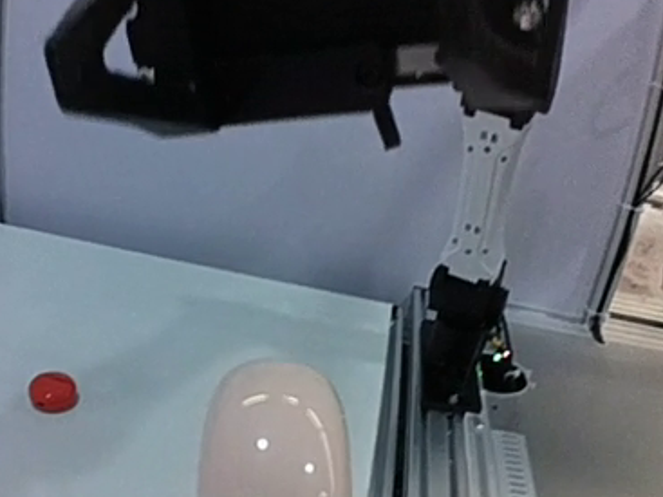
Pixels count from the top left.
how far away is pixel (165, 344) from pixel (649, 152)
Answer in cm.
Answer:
I get 71.0 cm.
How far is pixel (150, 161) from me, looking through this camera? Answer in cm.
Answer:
I'd estimate 92.7 cm.
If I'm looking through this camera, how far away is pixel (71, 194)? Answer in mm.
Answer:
It's roughly 963 mm from the lens.
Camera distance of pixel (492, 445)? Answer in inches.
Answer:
The depth is 24.2 in.
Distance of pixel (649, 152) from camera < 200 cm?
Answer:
Yes
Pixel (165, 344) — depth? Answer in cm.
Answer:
Somewhere near 69.8 cm.
